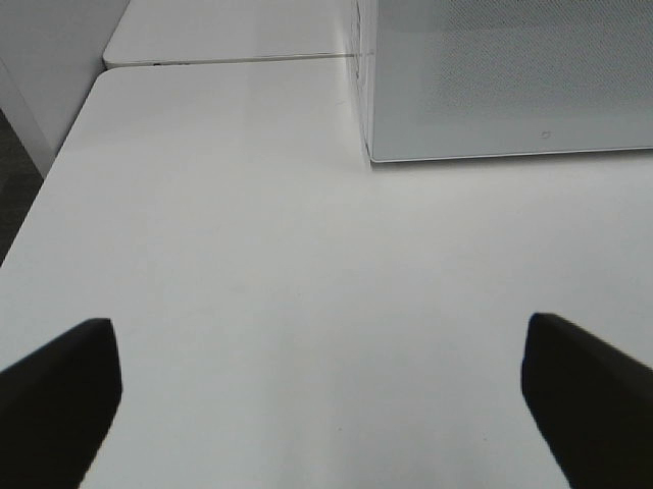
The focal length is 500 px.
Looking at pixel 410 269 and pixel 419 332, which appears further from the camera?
pixel 410 269

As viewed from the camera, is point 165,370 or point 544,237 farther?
point 544,237

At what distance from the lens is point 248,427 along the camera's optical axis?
0.359 metres

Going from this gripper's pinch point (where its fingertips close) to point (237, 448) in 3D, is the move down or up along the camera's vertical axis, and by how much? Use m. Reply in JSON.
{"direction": "down", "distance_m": 0.125}

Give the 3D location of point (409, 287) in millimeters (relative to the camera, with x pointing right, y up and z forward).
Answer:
(73, -56, 433)

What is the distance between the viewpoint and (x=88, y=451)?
0.106 meters

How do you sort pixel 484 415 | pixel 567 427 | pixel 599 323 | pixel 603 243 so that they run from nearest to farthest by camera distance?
pixel 567 427
pixel 484 415
pixel 599 323
pixel 603 243

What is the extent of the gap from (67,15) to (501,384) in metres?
0.636

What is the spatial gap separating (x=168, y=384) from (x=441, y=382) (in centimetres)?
20.5

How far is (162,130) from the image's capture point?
0.596 metres

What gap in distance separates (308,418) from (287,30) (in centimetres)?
57.2

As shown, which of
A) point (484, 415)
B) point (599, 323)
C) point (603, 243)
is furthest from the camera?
point (603, 243)

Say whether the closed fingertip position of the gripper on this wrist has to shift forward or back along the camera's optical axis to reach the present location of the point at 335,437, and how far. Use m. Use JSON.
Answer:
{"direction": "forward", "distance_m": 0.232}

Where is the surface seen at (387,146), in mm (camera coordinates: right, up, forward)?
(63, 77, 506)

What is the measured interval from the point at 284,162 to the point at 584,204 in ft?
0.996

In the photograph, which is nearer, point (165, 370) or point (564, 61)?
point (165, 370)

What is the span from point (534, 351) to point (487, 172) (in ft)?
1.413

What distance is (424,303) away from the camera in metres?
0.422

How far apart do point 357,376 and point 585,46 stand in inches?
13.22

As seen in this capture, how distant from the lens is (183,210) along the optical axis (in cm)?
50.7

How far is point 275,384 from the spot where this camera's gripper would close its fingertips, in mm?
277

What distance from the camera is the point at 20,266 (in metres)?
0.466

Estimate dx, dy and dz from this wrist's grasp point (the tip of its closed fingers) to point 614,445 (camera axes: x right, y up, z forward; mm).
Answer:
(51, -8, -32)

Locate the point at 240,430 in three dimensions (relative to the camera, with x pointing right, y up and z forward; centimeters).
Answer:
(-6.0, -14.7, 35.8)

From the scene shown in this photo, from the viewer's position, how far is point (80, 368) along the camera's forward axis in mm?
102

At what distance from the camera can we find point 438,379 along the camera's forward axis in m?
0.377

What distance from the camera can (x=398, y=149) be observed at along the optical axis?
0.510 metres
